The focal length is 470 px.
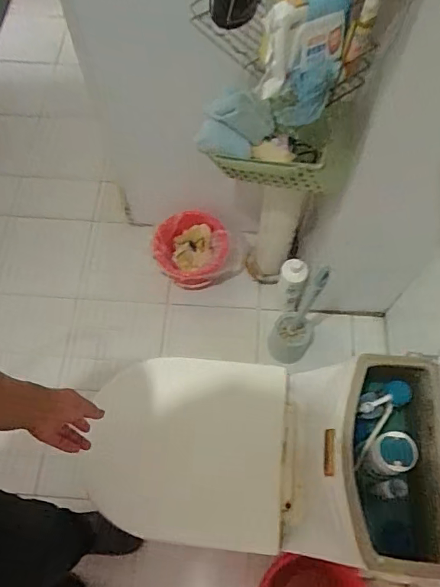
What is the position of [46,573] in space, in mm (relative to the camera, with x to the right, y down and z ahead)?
(-277, 446, 752)

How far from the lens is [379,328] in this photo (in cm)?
157.0

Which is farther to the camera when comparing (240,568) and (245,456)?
(240,568)

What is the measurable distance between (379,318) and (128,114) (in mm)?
1005

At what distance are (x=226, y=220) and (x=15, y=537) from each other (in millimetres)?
1245

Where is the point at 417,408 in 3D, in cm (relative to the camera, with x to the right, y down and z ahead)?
(36.4, 21.2, 86.9)

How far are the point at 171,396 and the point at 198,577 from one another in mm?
534

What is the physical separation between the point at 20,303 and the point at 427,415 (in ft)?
4.410

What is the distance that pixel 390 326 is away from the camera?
153.0cm

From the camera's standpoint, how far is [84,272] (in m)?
1.678

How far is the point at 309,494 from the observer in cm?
96.9

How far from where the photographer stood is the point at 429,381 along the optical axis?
855 mm

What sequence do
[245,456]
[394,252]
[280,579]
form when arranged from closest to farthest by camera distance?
[245,456]
[280,579]
[394,252]

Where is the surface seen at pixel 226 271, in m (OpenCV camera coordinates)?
(0.021, -0.070, 1.484)

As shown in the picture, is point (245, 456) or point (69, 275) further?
point (69, 275)

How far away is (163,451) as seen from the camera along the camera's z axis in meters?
1.090

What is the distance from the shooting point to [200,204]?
182.1cm

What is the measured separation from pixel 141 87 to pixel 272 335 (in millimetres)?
799

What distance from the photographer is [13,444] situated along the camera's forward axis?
110.4 centimetres

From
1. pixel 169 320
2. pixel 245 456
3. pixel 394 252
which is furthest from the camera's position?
pixel 169 320

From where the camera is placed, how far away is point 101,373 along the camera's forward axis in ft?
5.173

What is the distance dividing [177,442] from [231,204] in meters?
0.890
